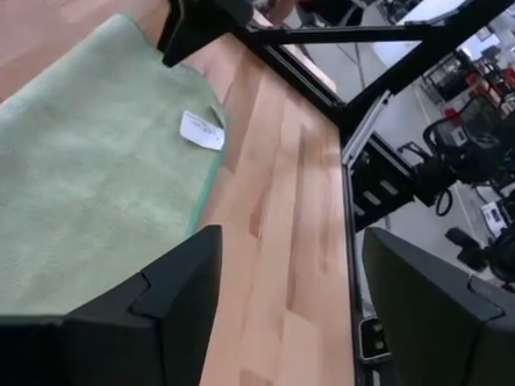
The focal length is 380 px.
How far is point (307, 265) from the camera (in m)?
0.42
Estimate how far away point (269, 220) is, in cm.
42.0
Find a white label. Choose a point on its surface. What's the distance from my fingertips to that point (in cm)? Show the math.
Where the fingertips would meet: pixel (300, 246), depth ~ 11.0 cm
White label: pixel (202, 130), depth ~ 42.7 cm
Forward = object depth - fingertip depth = 42.7 - 11.0 = 31.7 cm
Right of the fingertips ~ -8.1 cm
Down from the fingertips ~ -7.5 cm
Total distance = sqrt(forward**2 + right**2 + down**2) = sqrt(31.7**2 + (-8.1)**2 + (-7.5)**2) = 33.6 cm
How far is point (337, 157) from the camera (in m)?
0.64
